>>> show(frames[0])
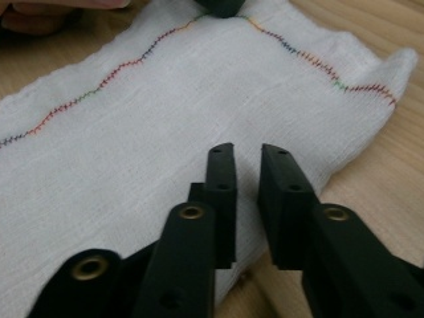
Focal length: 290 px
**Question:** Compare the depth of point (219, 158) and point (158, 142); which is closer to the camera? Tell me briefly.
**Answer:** From the camera's viewpoint, the closer of point (219, 158) and point (158, 142) is point (219, 158).

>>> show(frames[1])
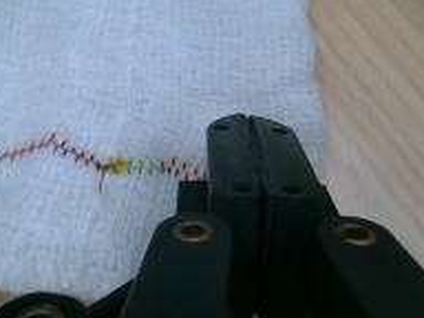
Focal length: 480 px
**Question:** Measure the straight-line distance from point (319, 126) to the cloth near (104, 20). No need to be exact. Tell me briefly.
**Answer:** The distance separating point (319, 126) and the cloth near (104, 20) is roughly 64 mm.

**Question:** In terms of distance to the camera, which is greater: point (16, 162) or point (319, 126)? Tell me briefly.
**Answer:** Of point (16, 162) and point (319, 126), the one farther from the camera is point (319, 126).

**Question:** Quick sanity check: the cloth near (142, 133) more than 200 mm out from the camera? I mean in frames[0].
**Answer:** no

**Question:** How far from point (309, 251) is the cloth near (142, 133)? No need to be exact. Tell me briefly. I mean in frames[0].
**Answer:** From the cloth near (142, 133) to point (309, 251) it is 83 mm.

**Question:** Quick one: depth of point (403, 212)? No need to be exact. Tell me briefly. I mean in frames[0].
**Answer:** The range from the camera to point (403, 212) is 103 mm.

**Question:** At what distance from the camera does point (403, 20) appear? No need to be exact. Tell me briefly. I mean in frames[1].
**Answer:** Along the camera's viewing axis, point (403, 20) is 144 mm out.

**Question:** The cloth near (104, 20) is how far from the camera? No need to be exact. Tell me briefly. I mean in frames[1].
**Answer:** The camera is separated from the cloth near (104, 20) by 128 mm.

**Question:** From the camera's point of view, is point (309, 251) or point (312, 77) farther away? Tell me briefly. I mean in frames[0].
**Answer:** Comparing point (312, 77) with point (309, 251), the object at greater depth is point (312, 77).

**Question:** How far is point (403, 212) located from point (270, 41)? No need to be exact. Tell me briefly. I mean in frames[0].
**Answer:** The segment joining point (403, 212) and point (270, 41) has a length of 98 mm.

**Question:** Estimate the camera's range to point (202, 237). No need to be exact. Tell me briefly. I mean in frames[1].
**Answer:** Measured from the camera, point (202, 237) is 68 mm away.

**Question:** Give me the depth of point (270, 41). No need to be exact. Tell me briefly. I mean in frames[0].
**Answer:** Along the camera's viewing axis, point (270, 41) is 143 mm out.

